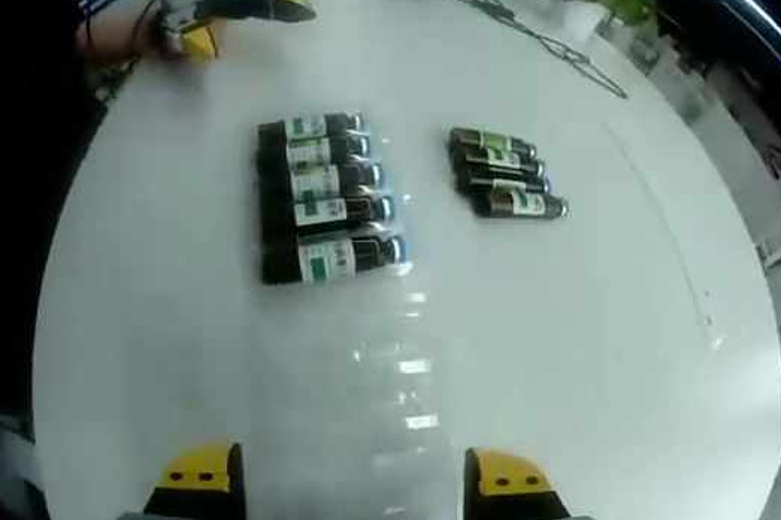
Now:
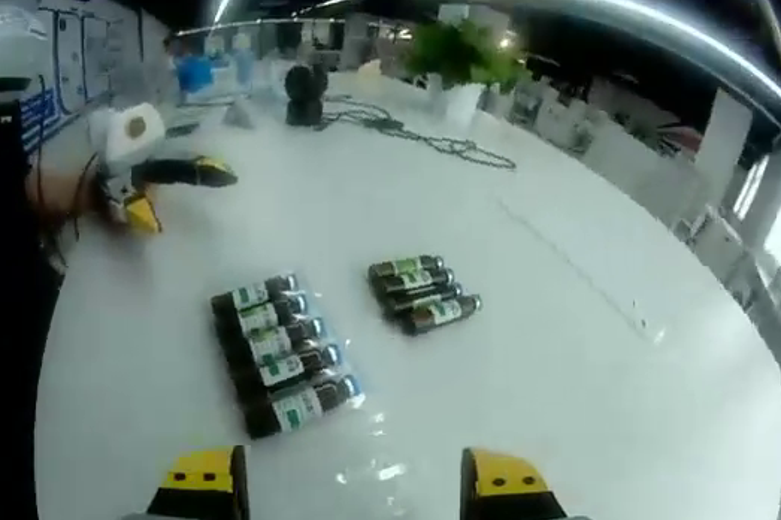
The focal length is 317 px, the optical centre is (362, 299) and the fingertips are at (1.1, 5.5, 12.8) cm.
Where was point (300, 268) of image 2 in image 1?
[369, 106]
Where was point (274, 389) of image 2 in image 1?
[305, 232]
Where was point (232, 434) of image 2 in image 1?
[246, 278]
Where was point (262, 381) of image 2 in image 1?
[293, 220]
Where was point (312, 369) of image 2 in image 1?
[358, 219]
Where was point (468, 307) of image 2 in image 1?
[553, 207]
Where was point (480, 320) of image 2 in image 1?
[561, 226]
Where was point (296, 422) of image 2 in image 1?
[321, 274]
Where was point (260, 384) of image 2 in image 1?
[291, 224]
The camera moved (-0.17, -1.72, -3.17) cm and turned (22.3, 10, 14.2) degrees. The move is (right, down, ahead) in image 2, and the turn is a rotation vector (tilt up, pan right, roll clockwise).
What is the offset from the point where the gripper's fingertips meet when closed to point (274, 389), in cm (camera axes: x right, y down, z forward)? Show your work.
In image 1: (305, 232)
Lens distortion: too large to triangulate
Depth ≈ 17.9 cm
Right of the camera ≈ -5.3 cm
Down from the camera ≈ 5.4 cm
From the fingertips = (right, down, depth) - fingertips = (-5.3, 5.4, 17.9) - (1.1, 5.5, 12.8) = (-6.4, -0.1, 5.1) cm
Would closing now pinch that exact spot? no
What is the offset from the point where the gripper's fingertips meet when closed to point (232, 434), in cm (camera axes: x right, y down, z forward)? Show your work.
In image 1: (246, 278)
Lens distortion: too large to triangulate
Depth ≈ 16.9 cm
Right of the camera ≈ -8.0 cm
Down from the camera ≈ 8.2 cm
From the fingertips = (right, down, depth) - fingertips = (-8.0, 8.2, 16.9) - (1.1, 5.5, 12.8) = (-9.1, 2.7, 4.1) cm
Would closing now pinch that exact spot? no
